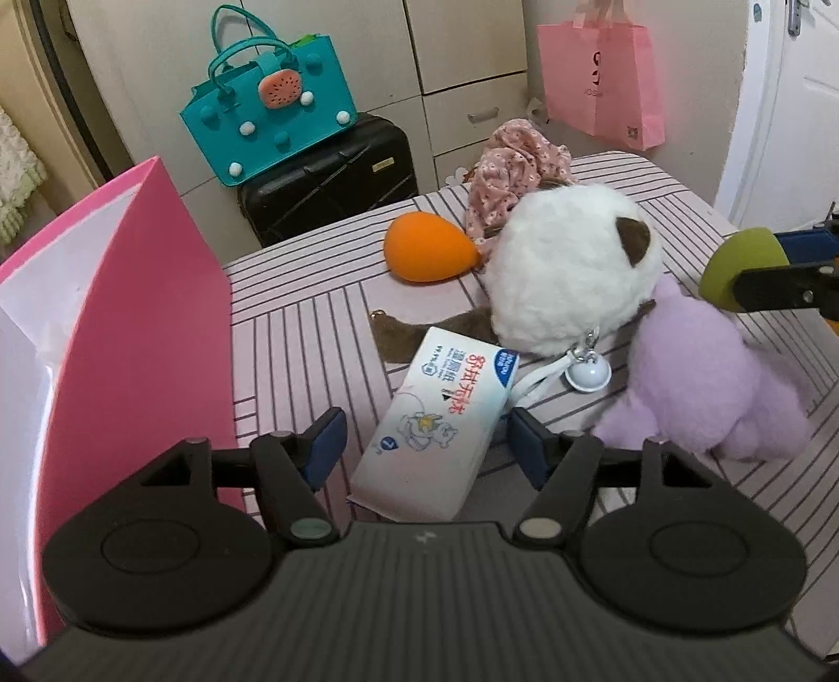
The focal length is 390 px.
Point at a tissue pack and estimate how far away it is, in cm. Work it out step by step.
Pixel: (443, 414)
Endpoints: (388, 409), (487, 450)
Size in the image = √((487 − 388)² + (450 − 409)²) = 107 px
Physical size ≈ 4.1 cm
Depth = focal length × physical size ÷ size in the image = 390 × 4.1 ÷ 107 = 14.9 cm
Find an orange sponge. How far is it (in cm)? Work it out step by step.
Pixel: (430, 246)
Endpoints: (384, 255), (470, 239)
Size in the image = √((470 − 384)² + (255 − 239)²) = 87 px
Physical size ≈ 4.8 cm
Depth = focal length × physical size ÷ size in the image = 390 × 4.8 ÷ 87 = 21.5 cm
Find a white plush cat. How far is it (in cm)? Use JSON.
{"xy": [571, 273], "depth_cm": 13.9}
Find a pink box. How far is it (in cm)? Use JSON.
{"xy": [131, 336], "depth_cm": 11.3}
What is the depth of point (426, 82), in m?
0.851
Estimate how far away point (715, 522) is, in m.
0.049
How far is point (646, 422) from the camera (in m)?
0.131
